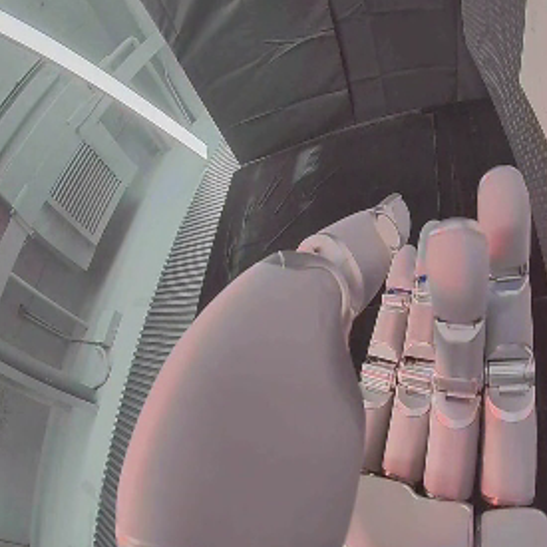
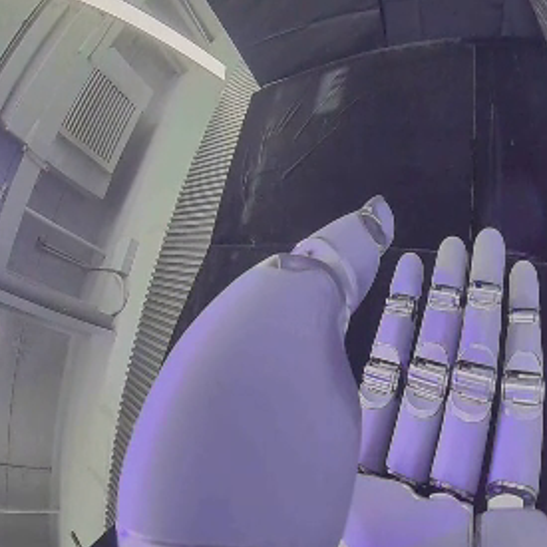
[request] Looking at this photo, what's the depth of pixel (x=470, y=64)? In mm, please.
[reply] around 675 millimetres
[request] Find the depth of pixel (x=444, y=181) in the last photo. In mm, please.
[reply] around 630 millimetres
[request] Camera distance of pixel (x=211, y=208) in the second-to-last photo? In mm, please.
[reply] around 1461 millimetres
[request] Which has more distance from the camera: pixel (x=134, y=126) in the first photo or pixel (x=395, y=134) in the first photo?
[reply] pixel (x=134, y=126) in the first photo
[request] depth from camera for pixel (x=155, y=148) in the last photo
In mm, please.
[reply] around 1806 millimetres
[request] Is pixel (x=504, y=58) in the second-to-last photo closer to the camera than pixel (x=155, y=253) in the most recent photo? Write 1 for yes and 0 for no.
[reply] 1
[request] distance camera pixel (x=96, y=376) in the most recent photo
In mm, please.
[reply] around 1527 millimetres
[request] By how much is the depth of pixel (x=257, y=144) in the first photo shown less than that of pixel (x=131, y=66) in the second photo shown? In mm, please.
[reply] 367 millimetres
